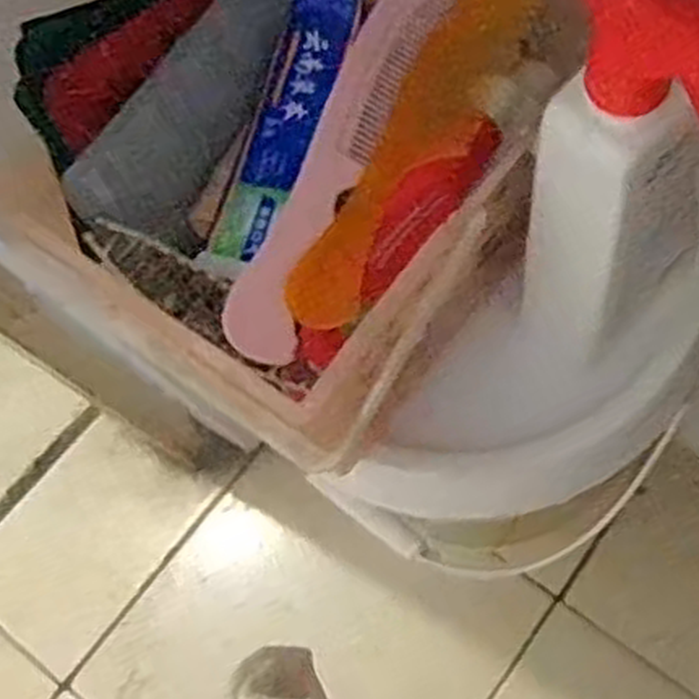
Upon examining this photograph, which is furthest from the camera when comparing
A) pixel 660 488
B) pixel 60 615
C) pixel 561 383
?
pixel 60 615

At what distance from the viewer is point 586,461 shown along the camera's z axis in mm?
489

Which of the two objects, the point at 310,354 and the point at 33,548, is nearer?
the point at 310,354

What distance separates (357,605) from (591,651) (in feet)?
0.677

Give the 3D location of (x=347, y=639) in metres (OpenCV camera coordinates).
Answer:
(0.002, 0.251, 0.799)

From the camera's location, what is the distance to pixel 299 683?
0.328 metres

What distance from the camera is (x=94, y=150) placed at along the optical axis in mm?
389

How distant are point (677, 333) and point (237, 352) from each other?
225mm

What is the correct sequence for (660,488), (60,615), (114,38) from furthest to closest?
1. (60,615)
2. (660,488)
3. (114,38)

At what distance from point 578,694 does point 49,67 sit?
63.4cm

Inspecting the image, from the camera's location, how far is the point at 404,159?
16.25 inches

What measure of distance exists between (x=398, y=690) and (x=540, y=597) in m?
0.145

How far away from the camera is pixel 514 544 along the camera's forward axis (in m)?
0.798

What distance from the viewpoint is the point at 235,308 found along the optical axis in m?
0.398

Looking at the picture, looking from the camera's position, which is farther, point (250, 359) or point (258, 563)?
point (258, 563)

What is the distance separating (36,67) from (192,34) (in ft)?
0.233

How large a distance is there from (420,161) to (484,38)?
70 mm

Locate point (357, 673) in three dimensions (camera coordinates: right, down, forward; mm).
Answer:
(10, 278, 790)

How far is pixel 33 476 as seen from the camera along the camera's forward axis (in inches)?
36.42

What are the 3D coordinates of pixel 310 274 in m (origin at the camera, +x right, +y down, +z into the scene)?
(-0.015, -0.032, 0.401)

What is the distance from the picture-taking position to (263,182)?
428 millimetres

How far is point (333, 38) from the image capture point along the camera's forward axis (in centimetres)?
43.6

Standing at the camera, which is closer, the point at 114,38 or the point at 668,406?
the point at 114,38
